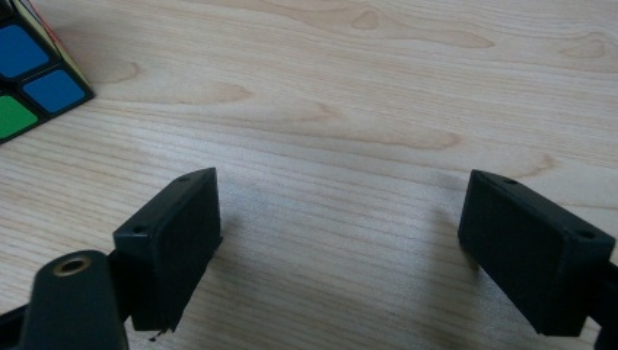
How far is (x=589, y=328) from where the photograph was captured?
0.257ft

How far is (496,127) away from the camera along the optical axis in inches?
4.71

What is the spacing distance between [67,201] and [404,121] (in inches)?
4.84

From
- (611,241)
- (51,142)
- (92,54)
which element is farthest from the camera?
(92,54)

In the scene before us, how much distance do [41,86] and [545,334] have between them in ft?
0.538

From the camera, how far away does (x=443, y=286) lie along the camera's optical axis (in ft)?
0.305

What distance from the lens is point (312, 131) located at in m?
0.119

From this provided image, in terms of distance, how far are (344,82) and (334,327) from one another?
0.301ft

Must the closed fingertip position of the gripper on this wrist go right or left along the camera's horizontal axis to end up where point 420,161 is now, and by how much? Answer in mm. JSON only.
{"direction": "right", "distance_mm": 31}

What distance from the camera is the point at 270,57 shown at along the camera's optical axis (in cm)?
13.8

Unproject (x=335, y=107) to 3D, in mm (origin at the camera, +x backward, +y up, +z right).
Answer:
(-125, 27, 11)

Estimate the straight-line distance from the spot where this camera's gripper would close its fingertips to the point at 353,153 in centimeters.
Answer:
1.6

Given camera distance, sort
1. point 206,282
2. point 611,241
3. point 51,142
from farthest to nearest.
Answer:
point 51,142, point 206,282, point 611,241

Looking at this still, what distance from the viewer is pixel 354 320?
3.50 inches

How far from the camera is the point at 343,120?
0.399 ft

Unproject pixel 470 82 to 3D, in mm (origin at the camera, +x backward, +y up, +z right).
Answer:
(-130, 38, 67)

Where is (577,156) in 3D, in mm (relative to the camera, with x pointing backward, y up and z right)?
(-113, 6, 97)

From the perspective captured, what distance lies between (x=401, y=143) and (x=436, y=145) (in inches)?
0.50

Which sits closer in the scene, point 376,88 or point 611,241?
point 611,241

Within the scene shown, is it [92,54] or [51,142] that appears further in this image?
[92,54]

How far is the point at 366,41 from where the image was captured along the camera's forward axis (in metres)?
0.143

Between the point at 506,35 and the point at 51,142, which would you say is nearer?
the point at 51,142

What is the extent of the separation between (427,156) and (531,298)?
0.189ft

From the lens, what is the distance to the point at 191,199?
0.240 ft

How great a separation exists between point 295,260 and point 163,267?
0.142 feet

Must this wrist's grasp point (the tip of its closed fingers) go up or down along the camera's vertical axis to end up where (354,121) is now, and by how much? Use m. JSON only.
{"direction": "up", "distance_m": 0.027}

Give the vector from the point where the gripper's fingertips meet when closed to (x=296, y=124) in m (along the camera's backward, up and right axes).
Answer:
(-0.009, 0.026, -0.013)
